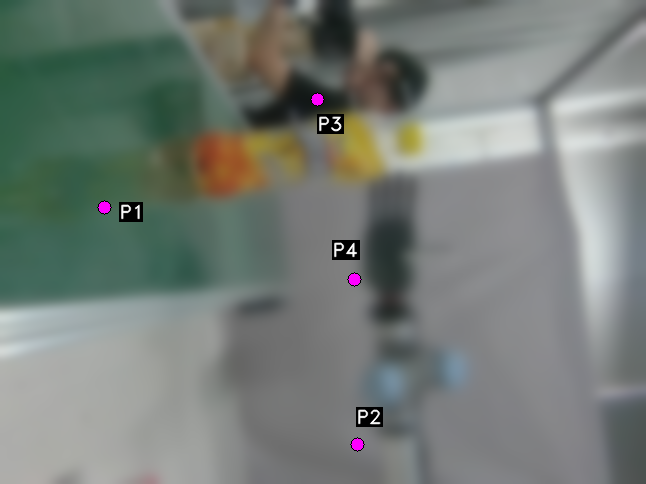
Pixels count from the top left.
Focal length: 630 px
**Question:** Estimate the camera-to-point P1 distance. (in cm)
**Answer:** Roughly 34.2 centimeters

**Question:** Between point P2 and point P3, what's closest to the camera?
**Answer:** Point P2

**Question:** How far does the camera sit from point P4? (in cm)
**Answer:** Roughly 168.2 centimeters

